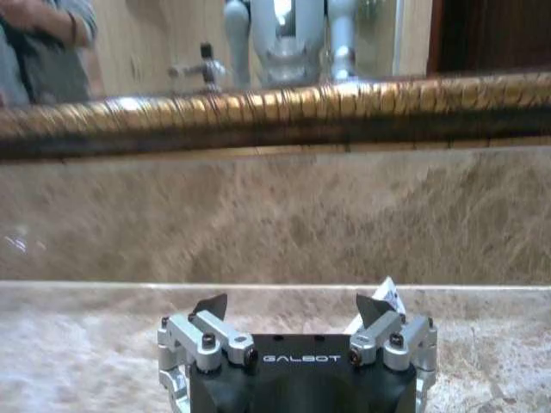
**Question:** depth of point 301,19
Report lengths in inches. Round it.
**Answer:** Somewhere near 40 inches.

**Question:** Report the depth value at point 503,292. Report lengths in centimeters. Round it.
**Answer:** About 31 centimeters.

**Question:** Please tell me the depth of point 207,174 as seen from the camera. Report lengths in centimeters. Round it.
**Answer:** Somewhere near 33 centimeters.

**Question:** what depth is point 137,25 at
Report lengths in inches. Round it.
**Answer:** Looks like 83 inches.

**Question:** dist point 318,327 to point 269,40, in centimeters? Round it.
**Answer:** Roughly 95 centimeters.

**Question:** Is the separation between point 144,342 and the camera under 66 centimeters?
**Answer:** Yes.

